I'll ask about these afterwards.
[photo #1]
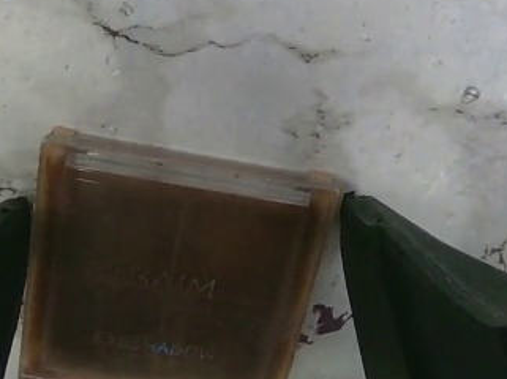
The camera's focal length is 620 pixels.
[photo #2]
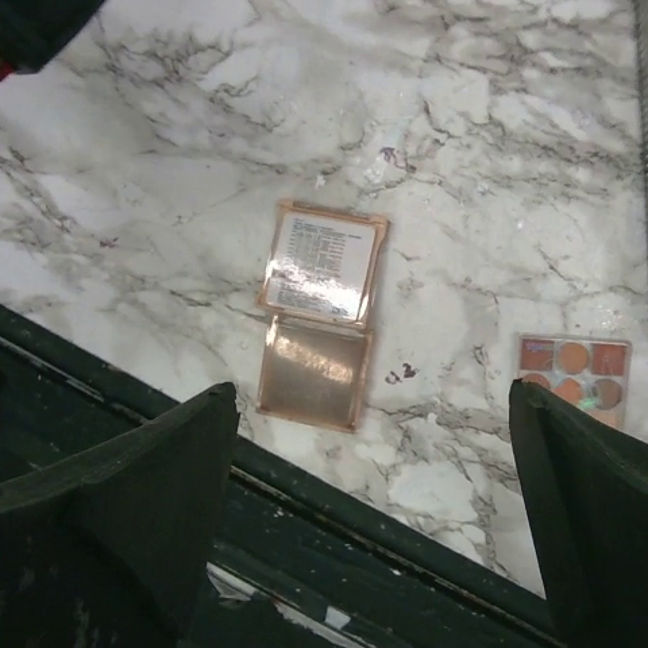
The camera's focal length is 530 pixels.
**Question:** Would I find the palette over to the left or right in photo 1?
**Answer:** left

